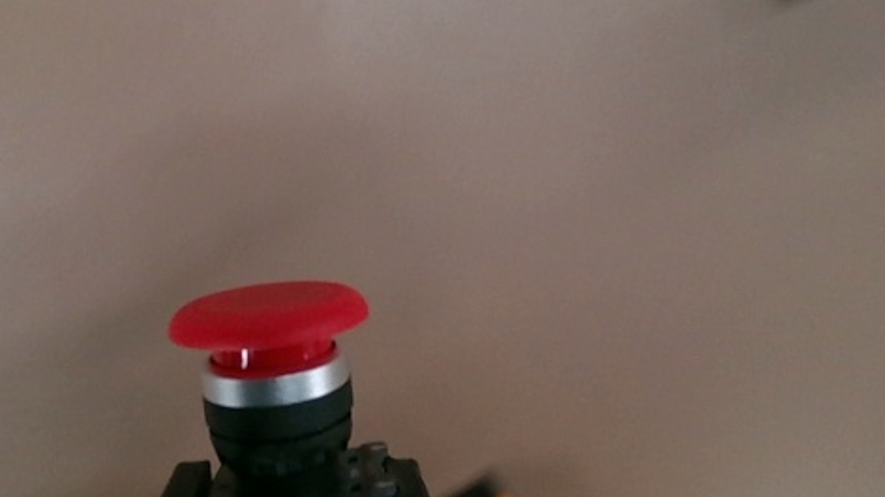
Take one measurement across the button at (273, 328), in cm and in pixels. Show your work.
True span ≈ 3.6 cm
Edges: (180, 344), (365, 313)
Span in the image = √((365 − 180)² + (344 − 313)²) = 188 px
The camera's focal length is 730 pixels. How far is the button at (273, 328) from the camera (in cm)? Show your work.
Depth = focal length × true span / span in the image = 730 × 3.6 / 188 = 14.0 cm
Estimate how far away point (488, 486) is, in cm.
43.7
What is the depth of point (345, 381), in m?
0.144
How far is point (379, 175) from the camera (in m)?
0.390
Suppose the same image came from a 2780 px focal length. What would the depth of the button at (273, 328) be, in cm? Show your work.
Depth = focal length × true span / span in the image = 2780 × 3.6 / 188 = 53.2 cm
